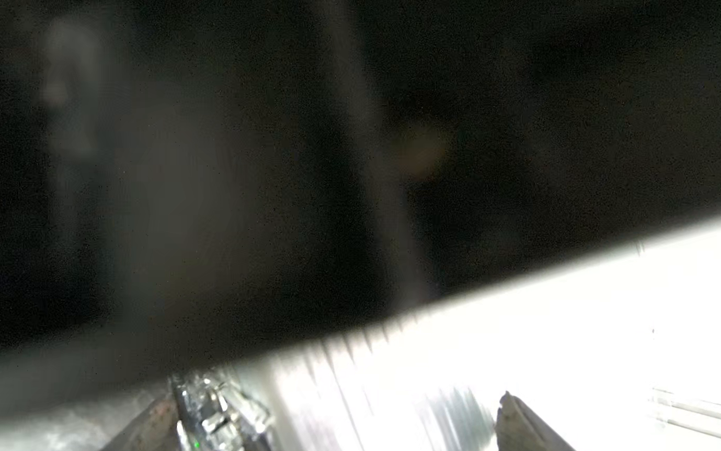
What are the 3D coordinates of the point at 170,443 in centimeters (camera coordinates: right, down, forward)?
(-5.0, 5.4, 9.0)

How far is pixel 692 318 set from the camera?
0.42m

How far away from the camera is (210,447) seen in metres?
0.10

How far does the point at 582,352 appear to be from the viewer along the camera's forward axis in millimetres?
200

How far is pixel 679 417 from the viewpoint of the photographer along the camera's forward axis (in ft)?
1.54

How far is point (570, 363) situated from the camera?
0.627 feet

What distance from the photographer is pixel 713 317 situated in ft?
1.34

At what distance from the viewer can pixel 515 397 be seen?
0.09 meters

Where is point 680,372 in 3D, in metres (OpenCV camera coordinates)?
(0.386, 0.167, 0.463)

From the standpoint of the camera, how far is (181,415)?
9.7 cm

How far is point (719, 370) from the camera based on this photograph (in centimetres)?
43.4
